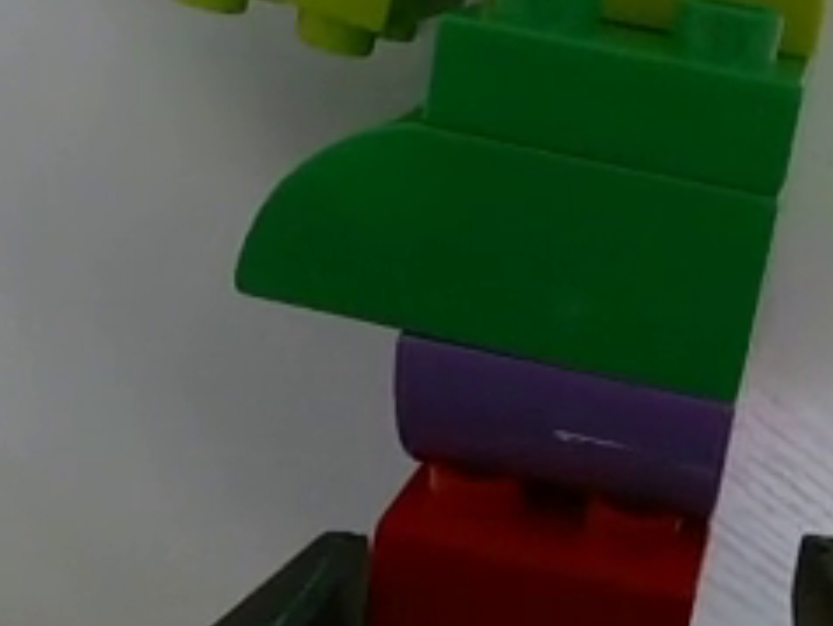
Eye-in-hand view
> In pixel coordinates where y counts downward from the top row, which of the curved green brick at <547, 257> or the purple brick at <505, 414> has the larger y value?
a: the purple brick
b: the curved green brick
a
> Want the curved green brick at <547, 257> closer to the image centre? Push it from which side, left or right?
a: right
b: left
a
> If the robot turns its camera a little to the left, does the curved green brick at <547, 257> move toward the middle of the view?
a: yes
b: no
b
